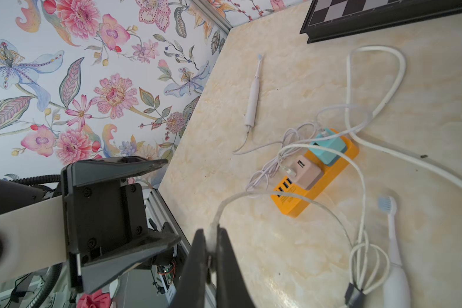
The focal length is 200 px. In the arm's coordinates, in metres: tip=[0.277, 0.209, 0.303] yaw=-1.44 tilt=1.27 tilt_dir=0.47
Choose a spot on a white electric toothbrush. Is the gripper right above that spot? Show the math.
White electric toothbrush: at (395, 286)
Where the gripper would land: (378, 275)
Offset right in the image ≈ 0.016 m
Offset up in the image ≈ -0.010 m
Image right, in the arm's axes = (cos(yaw), sin(yaw)) = (cos(-1.44), sin(-1.44)) = (0.130, -0.991)
Image up, in the arm's axes = (-sin(yaw), cos(yaw)) = (0.991, 0.130)
Move = offset right × image right + offset up × image up = 0.016 × (0.130, -0.991) + (-0.010) × (0.991, 0.130) = (-0.008, -0.017) m
Goal = tip + move = (0.277, 0.209) + (-0.008, -0.017) = (0.269, 0.192) m
Length of the move = √((-0.008)² + (-0.017)²) = 0.019 m
Lined up (within 0.02 m)? 0.019 < 0.02, so yes
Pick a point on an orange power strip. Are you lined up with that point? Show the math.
Orange power strip: at (291, 205)
Where the gripper would land: (378, 275)
Offset right in the image ≈ -0.077 m
Offset up in the image ≈ 0.094 m
Image right, in the arm's axes = (cos(yaw), sin(yaw)) = (cos(-1.44), sin(-1.44)) = (0.130, -0.991)
Image up, in the arm's axes = (-sin(yaw), cos(yaw)) = (0.991, 0.130)
Move = offset right × image right + offset up × image up = -0.077 × (0.130, -0.991) + 0.094 × (0.991, 0.130) = (0.083, 0.089) m
Goal = tip + move = (0.277, 0.209) + (0.083, 0.089) = (0.360, 0.298) m
Length of the move = √(0.083² + 0.089²) = 0.122 m
Lined up (within 0.02 m)? 0.122 ≥ 0.02, so no
